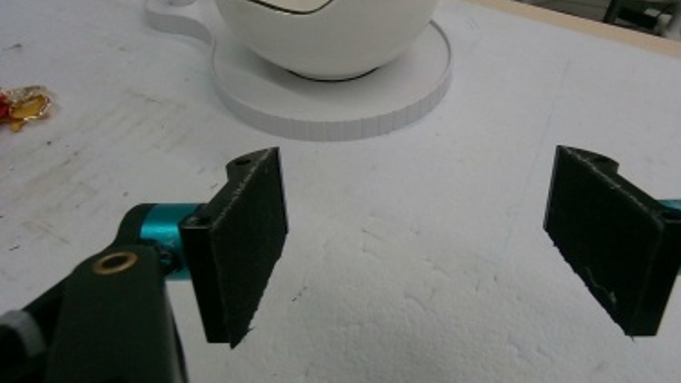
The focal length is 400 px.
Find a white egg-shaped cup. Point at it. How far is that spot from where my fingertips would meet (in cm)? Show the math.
Where the fingertips would meet: at (415, 216), depth ≈ 11.2 cm
White egg-shaped cup: at (329, 26), depth ≈ 19.7 cm
Forward = object depth - fingertip depth = 19.7 - 11.2 = 8.5 cm
Right of the fingertips ≈ -3.6 cm
Down from the fingertips ≈ -9.0 cm
Total distance = sqrt(forward^2 + right^2 + down^2) = sqrt(8.5^2 + (-3.6)^2 + (-9.0)^2) = 12.9 cm
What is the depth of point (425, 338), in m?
0.157
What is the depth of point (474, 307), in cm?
16.6
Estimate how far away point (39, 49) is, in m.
0.286
